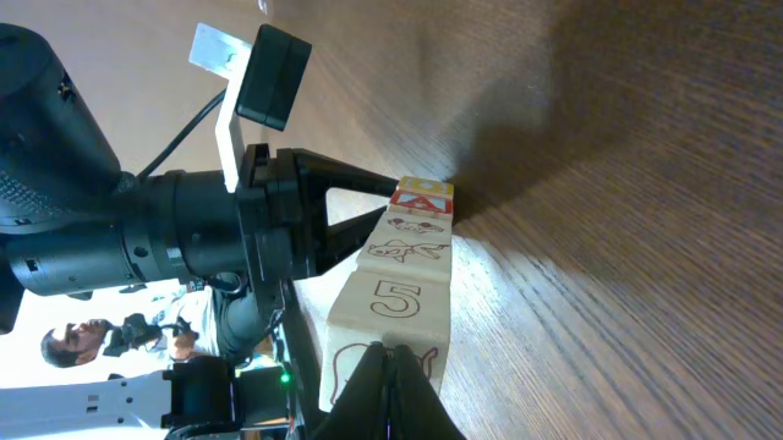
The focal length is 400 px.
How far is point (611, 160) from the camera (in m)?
0.143
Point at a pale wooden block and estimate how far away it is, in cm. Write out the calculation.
Position in the image: (417, 185)
Edges: (399, 181), (453, 192)
Size in the image = √((453 - 399)² + (192 - 181)²) = 55 px
Physical size ≈ 3.1 cm
Distance from the camera = focal length × physical size / size in the image = 400 × 3.1 / 55 = 22.5 cm
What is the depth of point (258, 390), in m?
0.464
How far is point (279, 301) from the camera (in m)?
0.197
